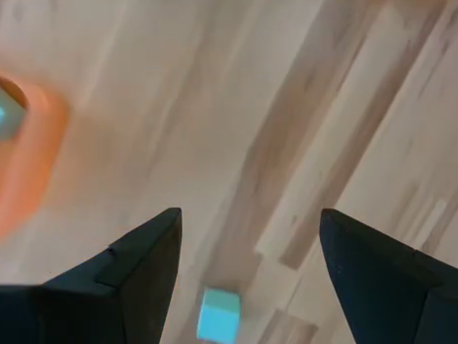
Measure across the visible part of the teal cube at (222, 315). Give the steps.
Real size ≈ 3.4 cm
Edge pixels: (199, 313), (240, 318)
Size in the image = √((240 - 199)² + (318 - 313)²) = 41 px
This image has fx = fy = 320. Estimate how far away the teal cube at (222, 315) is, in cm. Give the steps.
Distance = focal length × real size / size in the image = 320 × 3.4 / 41 = 26.5 cm
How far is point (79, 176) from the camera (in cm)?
26.8
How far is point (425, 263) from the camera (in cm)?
7.0
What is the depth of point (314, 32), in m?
0.251
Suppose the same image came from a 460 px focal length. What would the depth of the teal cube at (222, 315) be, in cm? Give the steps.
Distance = focal length × real size / size in the image = 460 × 3.4 / 41 = 38.1 cm
